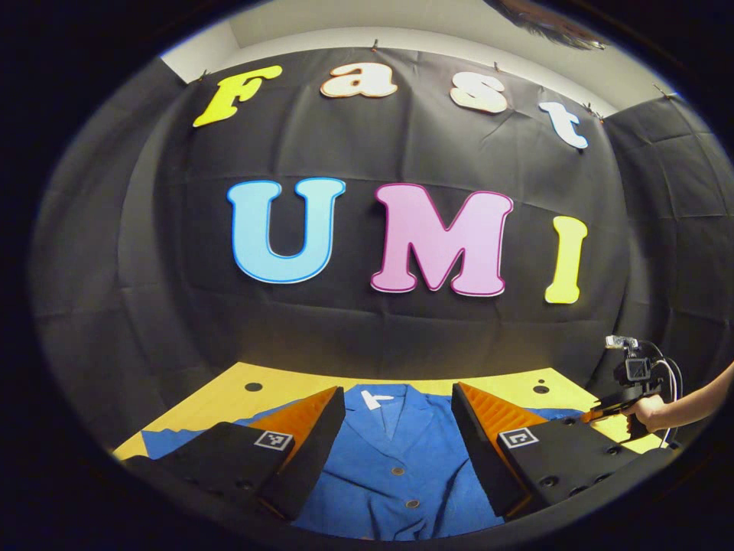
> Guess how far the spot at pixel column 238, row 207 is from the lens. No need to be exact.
59 centimetres
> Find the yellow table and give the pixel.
column 288, row 380
